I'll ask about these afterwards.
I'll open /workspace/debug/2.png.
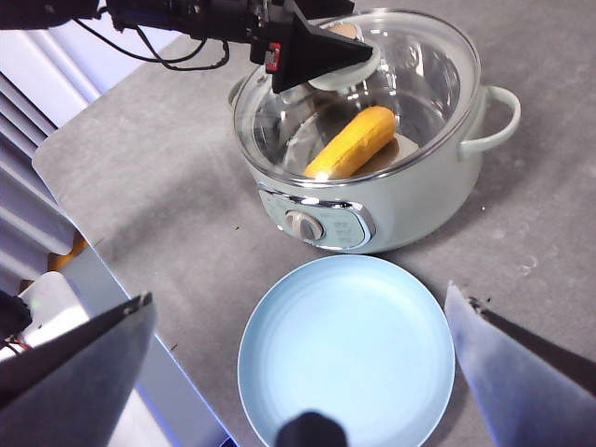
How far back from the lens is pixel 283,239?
approximately 19.9 inches
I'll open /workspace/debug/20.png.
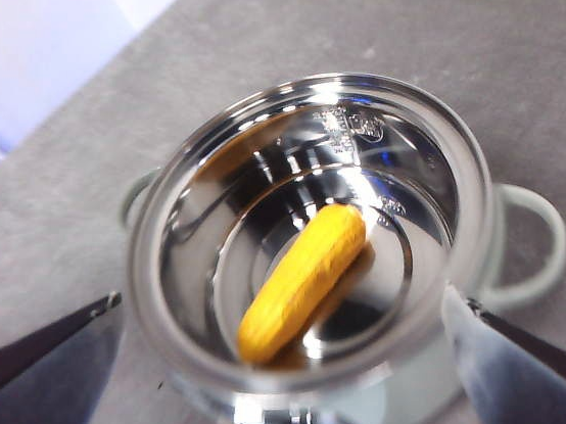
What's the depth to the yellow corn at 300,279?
approximately 12.6 inches
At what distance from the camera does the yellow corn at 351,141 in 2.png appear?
approximately 17.4 inches
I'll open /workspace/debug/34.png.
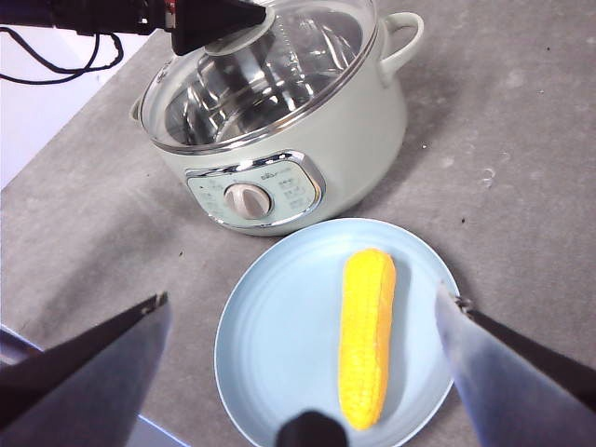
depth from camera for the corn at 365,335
approximately 11.6 inches
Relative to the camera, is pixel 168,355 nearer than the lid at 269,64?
yes
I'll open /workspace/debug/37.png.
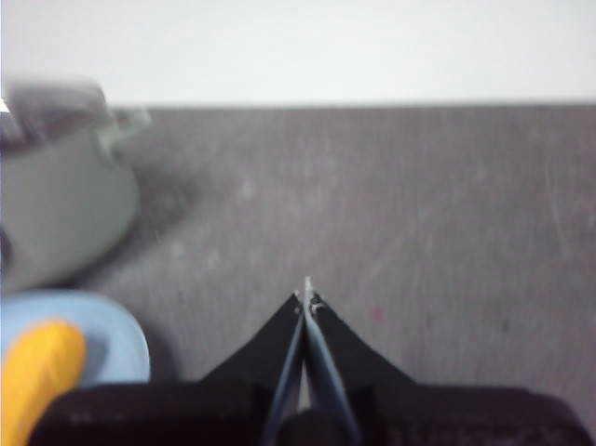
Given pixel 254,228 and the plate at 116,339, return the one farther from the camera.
pixel 254,228
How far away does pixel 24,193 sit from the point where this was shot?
approximately 11.7 inches
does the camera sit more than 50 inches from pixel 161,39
no
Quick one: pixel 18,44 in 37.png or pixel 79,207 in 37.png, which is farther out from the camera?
pixel 18,44 in 37.png
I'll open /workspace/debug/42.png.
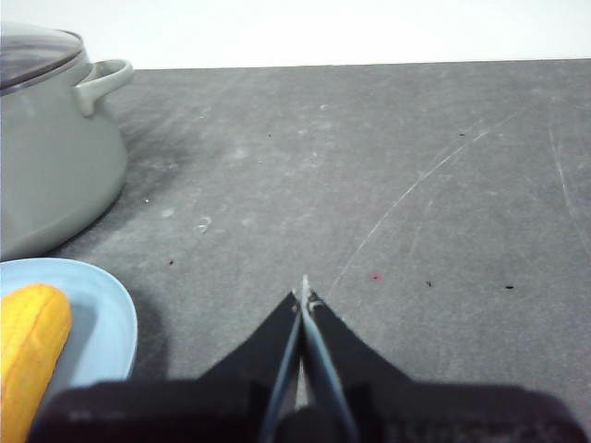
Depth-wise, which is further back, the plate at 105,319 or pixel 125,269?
pixel 125,269
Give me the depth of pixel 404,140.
approximately 18.6 inches
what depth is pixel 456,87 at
approximately 23.6 inches
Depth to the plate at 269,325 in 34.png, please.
approximately 14.5 inches
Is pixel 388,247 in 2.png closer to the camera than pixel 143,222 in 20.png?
no
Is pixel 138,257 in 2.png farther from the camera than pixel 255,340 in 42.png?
yes
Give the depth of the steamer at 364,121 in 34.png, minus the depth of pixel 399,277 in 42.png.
2.1 inches
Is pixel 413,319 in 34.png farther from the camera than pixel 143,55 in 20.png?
no
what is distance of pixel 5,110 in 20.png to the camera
approximately 48.5 inches
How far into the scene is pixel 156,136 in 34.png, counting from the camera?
approximately 15.1 inches
